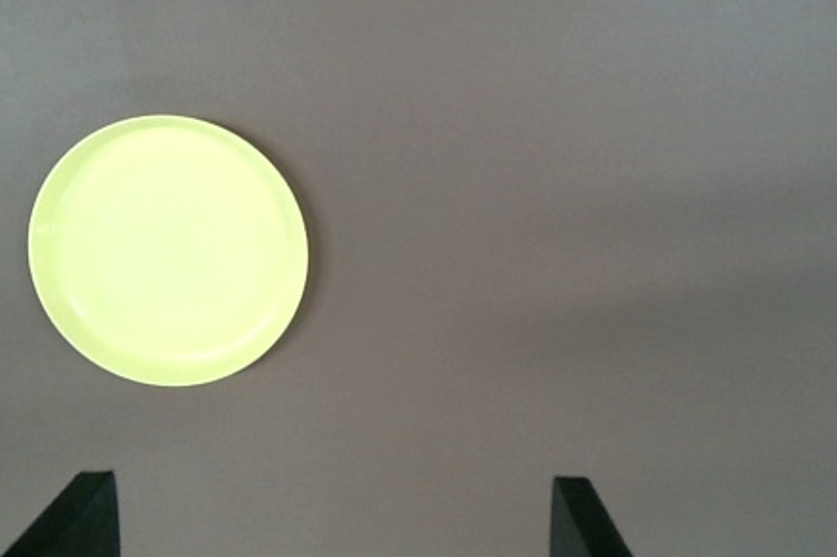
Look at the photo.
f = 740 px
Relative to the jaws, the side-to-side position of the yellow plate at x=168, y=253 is 14 cm to the left.
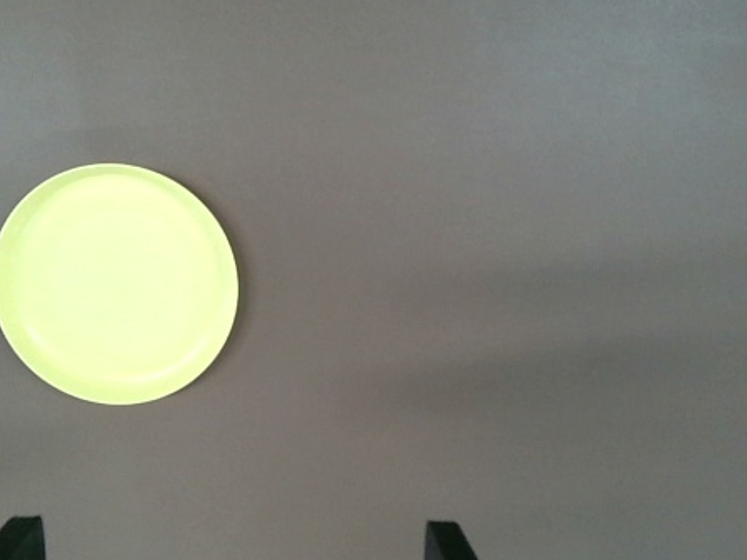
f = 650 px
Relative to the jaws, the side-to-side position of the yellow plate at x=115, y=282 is 12 cm to the left.
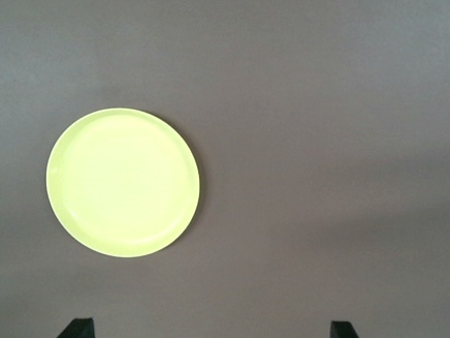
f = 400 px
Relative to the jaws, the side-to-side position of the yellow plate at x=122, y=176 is 14 cm to the left.
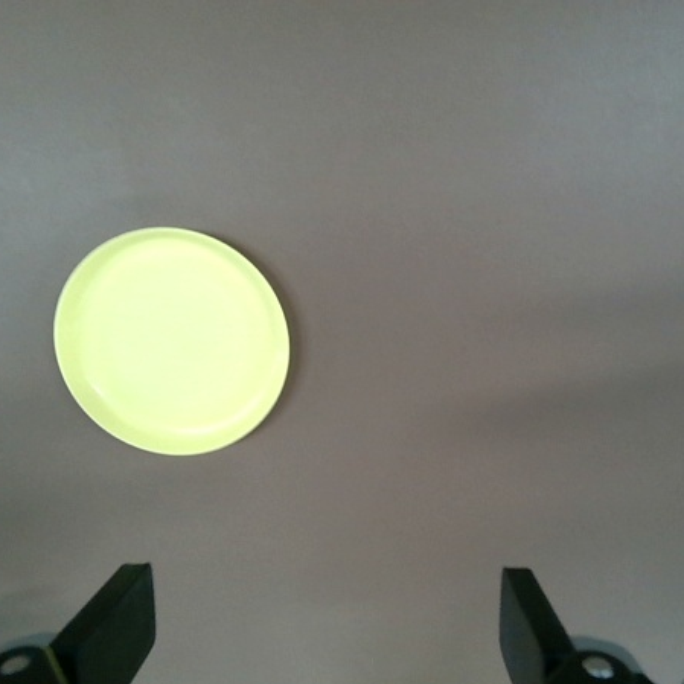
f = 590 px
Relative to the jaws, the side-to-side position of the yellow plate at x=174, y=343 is 15 cm to the left.
